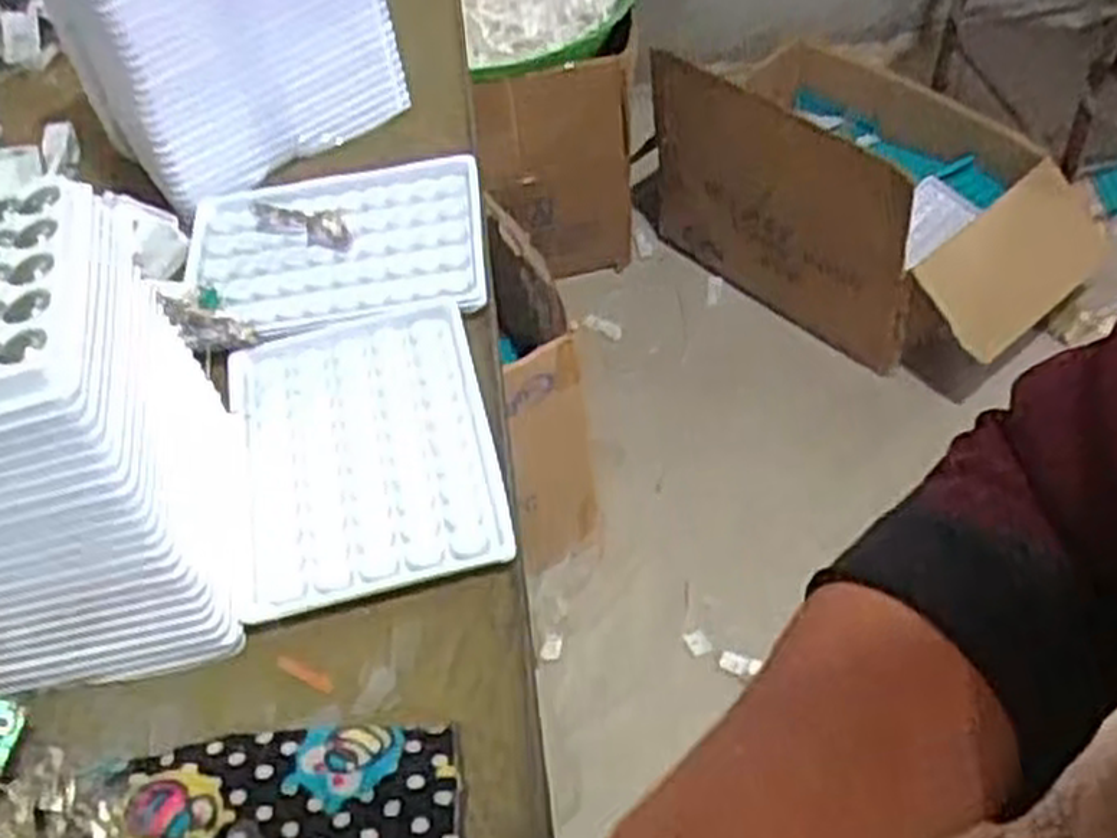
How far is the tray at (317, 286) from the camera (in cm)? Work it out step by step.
Edges: (184, 271), (483, 233)
Physical span ≈ 13.2 cm
Span in pixels = √((483 − 184)² + (271 − 233)²) = 301 px
Focal length ≈ 1120 px
Depth = focal length × physical span ÷ span in pixels = 1120 × 13.2 ÷ 301 = 49.1 cm
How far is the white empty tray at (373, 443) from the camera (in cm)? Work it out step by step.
Edges: (238, 530), (501, 464)
Physical span ≈ 10.0 cm
Span in pixels = √((501 − 238)² + (530 − 464)²) = 271 px
Depth = focal length × physical span ÷ span in pixels = 1120 × 10.0 ÷ 271 = 41.3 cm
